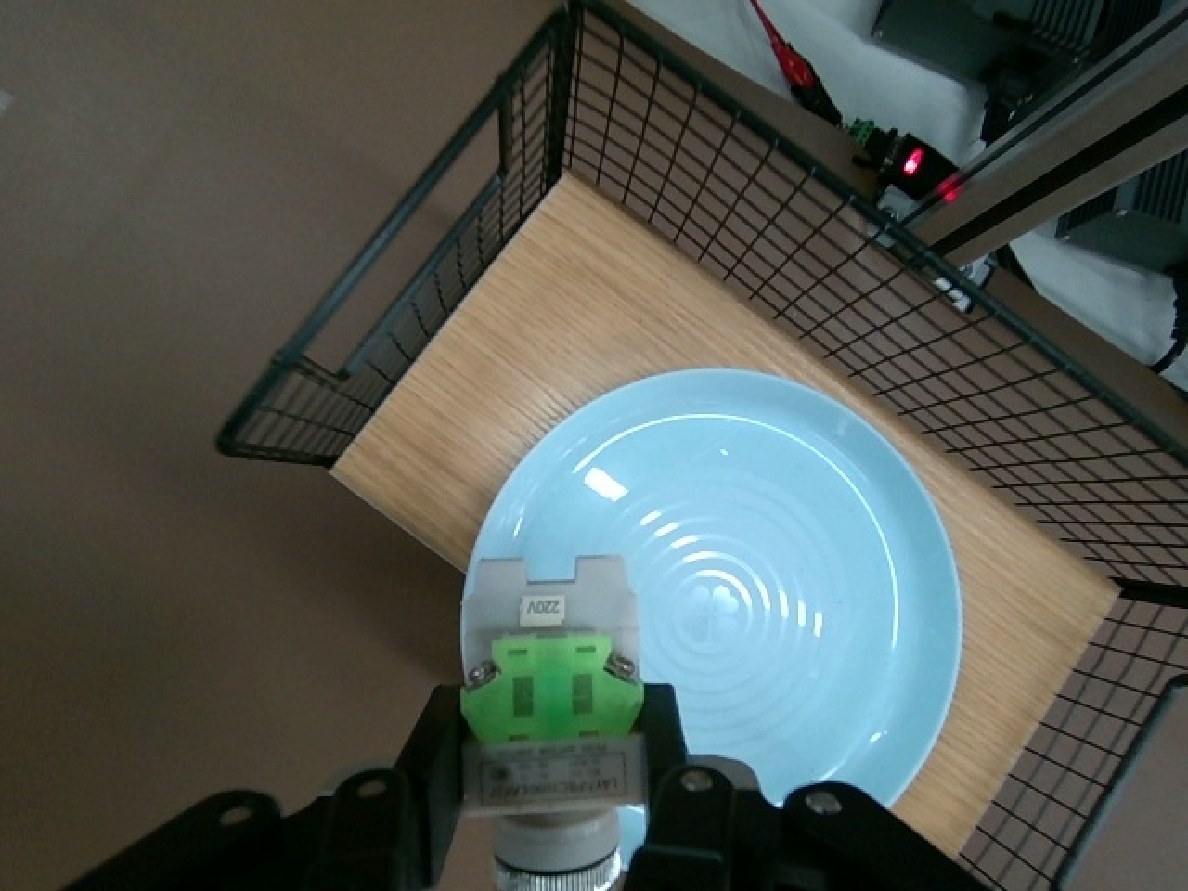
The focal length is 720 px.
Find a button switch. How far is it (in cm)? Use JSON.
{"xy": [554, 697], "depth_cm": 14.5}
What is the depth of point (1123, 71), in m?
0.281
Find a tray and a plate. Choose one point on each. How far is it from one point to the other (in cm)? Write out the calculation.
Tray: pixel (539, 335), depth ~ 28.2 cm
Plate: pixel (780, 596), depth ~ 28.2 cm
Difference in the image plane ~ 13.9 cm
Depth difference = 28.2 - 28.2 = 0.0 cm
Total distance = sqrt(difference in the image plane**2 + depth difference**2) = sqrt(13.9**2 + 0.0**2) = 13.9 cm
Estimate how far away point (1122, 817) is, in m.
0.459
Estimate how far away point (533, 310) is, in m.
0.282
